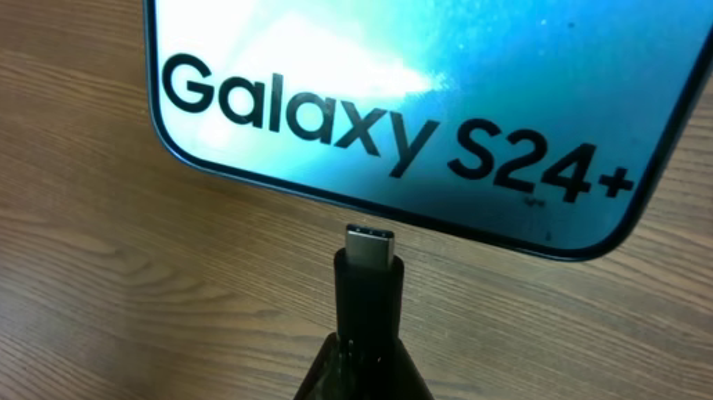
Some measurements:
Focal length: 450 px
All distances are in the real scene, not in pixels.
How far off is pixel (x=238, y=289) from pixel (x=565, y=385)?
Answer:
approximately 28.8 centimeters
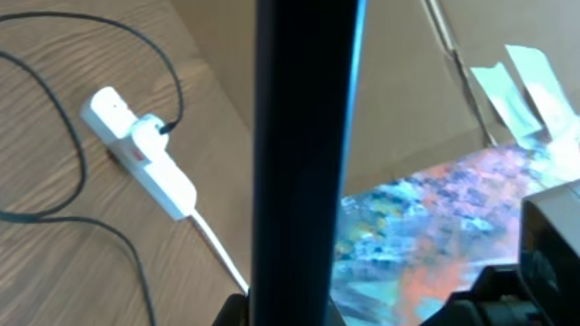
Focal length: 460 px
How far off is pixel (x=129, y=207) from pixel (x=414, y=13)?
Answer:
approximately 62.1 centimeters
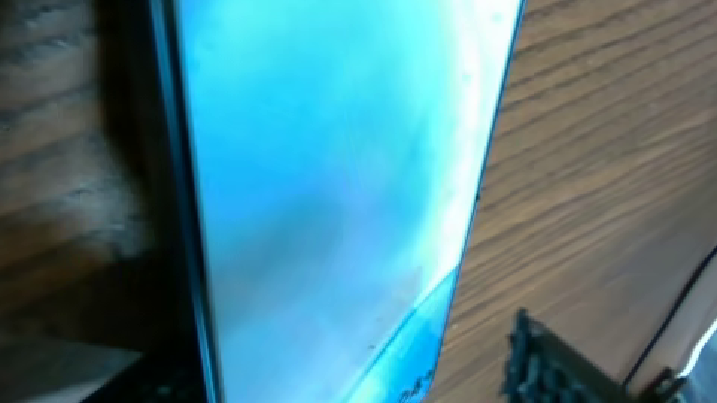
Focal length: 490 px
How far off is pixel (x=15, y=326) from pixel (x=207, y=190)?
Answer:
approximately 3.8 centimeters
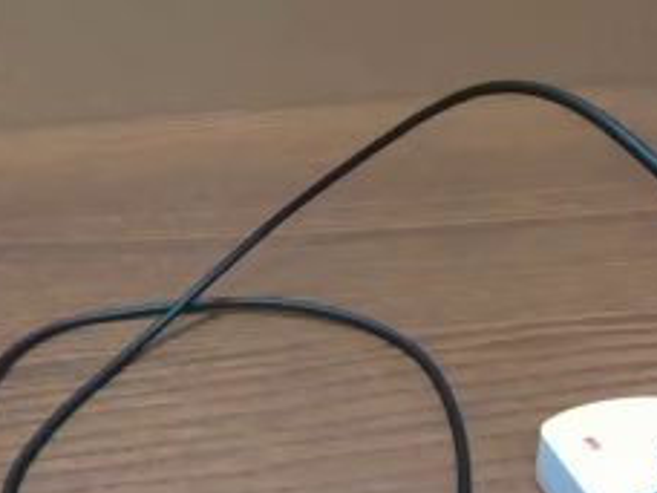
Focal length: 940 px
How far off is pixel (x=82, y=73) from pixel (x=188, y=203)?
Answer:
approximately 15.1 centimeters
